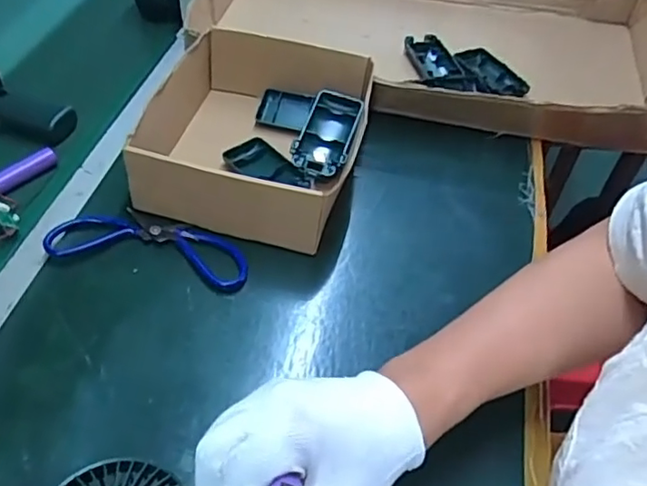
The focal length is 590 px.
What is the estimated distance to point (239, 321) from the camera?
0.455 m

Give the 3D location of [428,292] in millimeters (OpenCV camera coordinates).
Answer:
(84, 41, 495)

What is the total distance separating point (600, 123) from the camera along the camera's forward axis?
0.610 metres

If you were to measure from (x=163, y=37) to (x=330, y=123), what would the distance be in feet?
1.000

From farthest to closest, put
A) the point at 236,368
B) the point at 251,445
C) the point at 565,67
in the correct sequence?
the point at 565,67, the point at 236,368, the point at 251,445

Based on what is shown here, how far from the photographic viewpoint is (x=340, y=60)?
59.3 cm

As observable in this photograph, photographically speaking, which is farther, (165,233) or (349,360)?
(165,233)

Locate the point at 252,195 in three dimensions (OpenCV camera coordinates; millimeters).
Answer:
(-57, -37, 462)

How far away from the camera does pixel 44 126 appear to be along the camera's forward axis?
57.8 cm

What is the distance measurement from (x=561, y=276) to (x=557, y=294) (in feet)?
0.056

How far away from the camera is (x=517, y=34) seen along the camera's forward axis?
2.782 feet

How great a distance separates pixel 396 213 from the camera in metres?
0.548

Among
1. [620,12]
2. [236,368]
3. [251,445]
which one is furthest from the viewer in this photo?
[620,12]

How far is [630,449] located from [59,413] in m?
0.332

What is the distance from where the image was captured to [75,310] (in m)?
0.438

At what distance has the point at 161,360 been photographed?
0.422 metres

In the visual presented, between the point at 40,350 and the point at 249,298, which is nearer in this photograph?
the point at 40,350

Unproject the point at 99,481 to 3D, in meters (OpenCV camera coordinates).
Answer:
(-0.131, 0.140, 0.325)

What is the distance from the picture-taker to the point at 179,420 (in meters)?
0.392

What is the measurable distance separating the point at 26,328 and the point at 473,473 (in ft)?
1.109

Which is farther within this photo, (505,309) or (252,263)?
(252,263)

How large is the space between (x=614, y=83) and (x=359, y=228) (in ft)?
1.900

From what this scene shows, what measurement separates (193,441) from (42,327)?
14.8 centimetres
